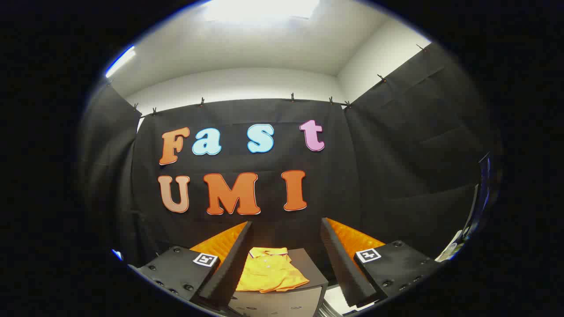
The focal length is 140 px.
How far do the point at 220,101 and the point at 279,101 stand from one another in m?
0.531

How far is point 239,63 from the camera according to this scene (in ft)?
5.597

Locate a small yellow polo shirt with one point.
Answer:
(269, 274)

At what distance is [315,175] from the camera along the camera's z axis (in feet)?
3.369

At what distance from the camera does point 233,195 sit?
88.8 cm

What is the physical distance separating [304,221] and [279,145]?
2.193 feet

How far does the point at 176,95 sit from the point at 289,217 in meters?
2.421

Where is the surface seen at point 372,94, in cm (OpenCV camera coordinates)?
(72.7, -63.2, 89.9)

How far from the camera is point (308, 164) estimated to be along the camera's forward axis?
1.040 m

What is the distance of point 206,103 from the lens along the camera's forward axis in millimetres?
1032

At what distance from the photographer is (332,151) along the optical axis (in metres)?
1.102

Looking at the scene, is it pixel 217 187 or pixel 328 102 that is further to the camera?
pixel 328 102

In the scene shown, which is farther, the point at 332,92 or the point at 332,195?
the point at 332,92

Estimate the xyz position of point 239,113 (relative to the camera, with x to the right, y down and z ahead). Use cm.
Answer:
(-37.9, -44.3, 106.4)

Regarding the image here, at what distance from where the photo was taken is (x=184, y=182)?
83.6 centimetres

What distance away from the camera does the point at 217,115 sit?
1.023m

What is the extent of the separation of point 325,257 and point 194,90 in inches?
110.68
